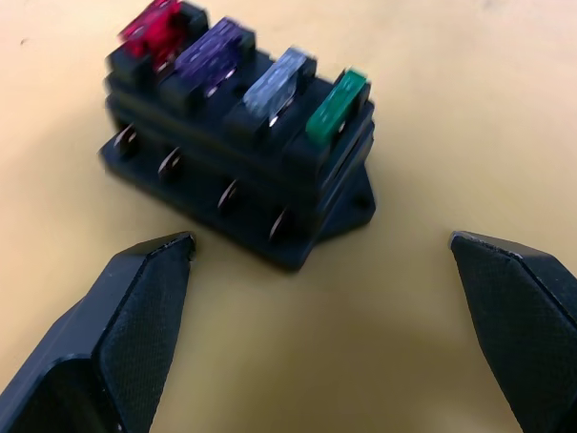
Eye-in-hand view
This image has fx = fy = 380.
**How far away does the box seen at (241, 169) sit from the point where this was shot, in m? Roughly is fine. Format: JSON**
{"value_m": 0.09}

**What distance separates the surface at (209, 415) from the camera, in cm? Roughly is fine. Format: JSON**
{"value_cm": 8}

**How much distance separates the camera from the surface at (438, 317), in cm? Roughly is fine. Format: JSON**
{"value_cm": 10}

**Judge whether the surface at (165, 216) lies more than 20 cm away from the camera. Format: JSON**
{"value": false}

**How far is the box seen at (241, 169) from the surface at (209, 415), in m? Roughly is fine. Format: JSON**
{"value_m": 0.06}

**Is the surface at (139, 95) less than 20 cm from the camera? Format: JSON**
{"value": true}

